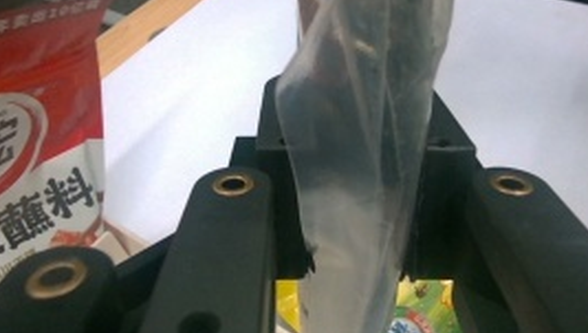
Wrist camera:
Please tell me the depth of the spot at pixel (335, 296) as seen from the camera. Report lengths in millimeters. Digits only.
95
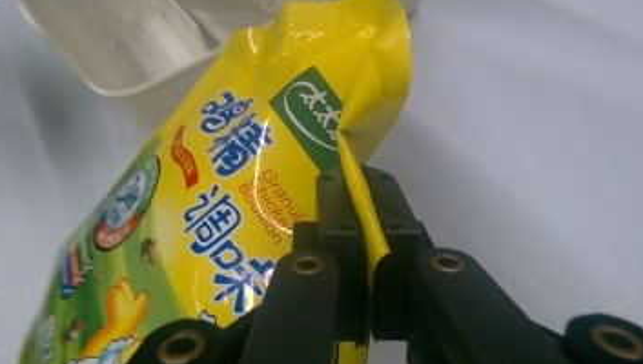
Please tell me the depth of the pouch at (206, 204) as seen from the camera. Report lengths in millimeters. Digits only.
96
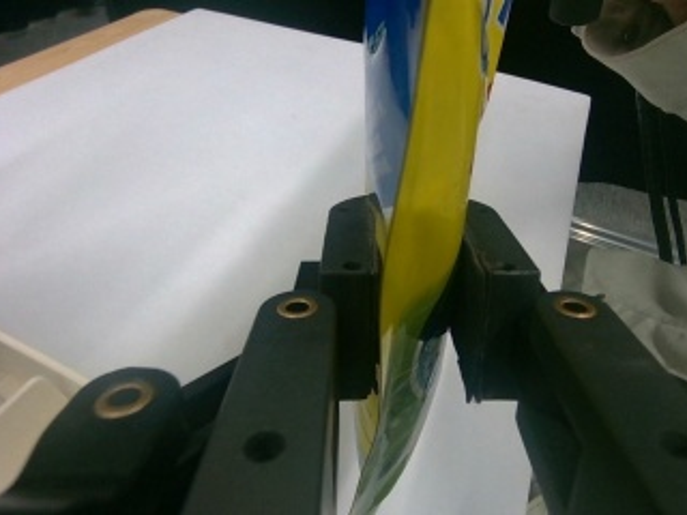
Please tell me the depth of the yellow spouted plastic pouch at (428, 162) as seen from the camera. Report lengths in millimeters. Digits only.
74
